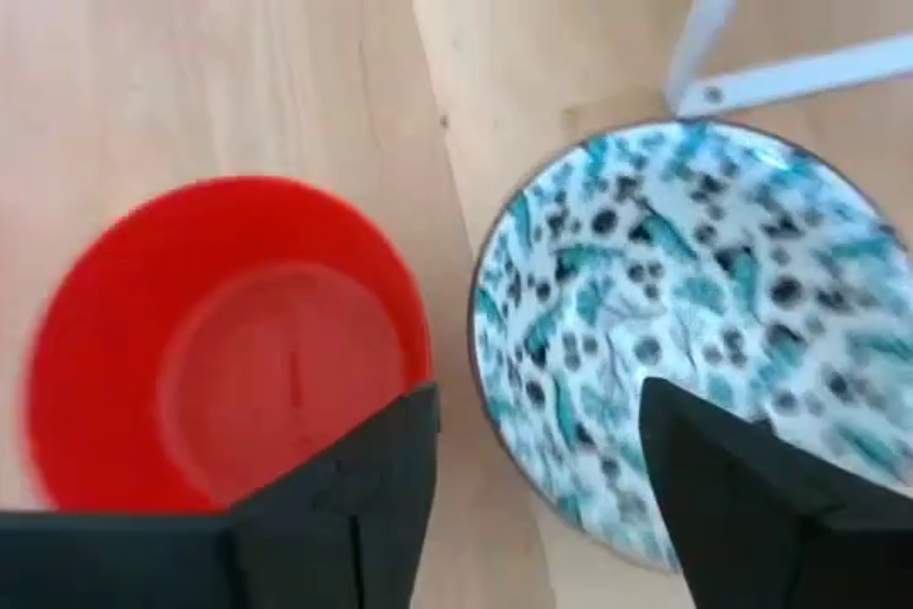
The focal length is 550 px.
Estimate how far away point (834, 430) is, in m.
0.151
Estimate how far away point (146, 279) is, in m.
0.180
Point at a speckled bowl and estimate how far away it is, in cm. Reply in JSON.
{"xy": [692, 263], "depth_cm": 17.8}
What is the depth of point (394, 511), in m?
0.073
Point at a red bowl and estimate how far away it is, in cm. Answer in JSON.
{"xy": [234, 335], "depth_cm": 20.0}
